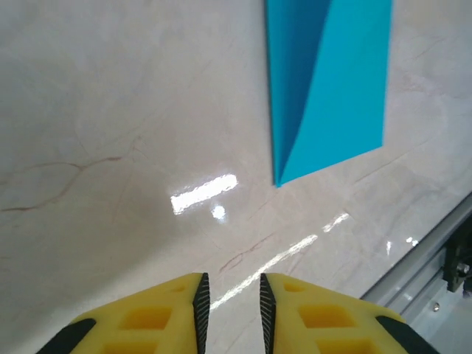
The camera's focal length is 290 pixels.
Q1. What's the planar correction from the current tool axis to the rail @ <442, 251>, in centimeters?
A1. 22.0 right and 12.8 down

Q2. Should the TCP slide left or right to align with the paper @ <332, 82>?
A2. right

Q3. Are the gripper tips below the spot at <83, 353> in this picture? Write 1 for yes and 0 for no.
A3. 0

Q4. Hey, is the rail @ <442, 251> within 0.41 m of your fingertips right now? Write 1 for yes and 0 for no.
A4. 1

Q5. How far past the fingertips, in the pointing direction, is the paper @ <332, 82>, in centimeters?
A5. 8.0

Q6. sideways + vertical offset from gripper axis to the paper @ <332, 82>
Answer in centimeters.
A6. 4.9 right and 5.2 up

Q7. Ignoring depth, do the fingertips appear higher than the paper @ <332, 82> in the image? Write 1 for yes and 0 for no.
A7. 0

